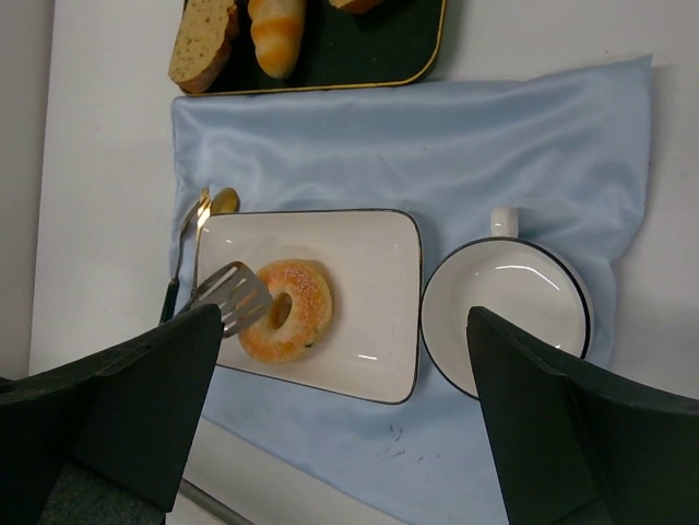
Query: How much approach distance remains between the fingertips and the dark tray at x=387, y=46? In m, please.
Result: Around 0.288m forward.
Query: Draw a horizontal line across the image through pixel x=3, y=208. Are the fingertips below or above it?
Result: The fingertips appear below pixel x=3, y=208 in the image.
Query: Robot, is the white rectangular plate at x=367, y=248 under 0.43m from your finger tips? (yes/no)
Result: yes
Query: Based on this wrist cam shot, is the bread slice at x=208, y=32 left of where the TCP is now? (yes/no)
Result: yes
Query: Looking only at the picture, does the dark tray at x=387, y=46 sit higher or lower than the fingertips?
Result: In the picture, the dark tray at x=387, y=46 appears higher than the fingertips.
